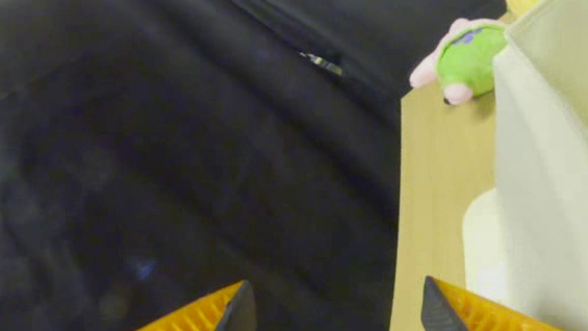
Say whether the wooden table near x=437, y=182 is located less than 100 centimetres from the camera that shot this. yep
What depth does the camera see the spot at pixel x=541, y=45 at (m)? approx. 0.215 metres
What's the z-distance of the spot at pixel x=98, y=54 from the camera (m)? approx. 0.599 metres
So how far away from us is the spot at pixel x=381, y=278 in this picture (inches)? approx. 26.2 inches
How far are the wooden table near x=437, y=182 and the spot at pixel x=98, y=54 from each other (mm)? approx. 713 millimetres
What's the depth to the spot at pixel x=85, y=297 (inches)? approx. 15.7 inches
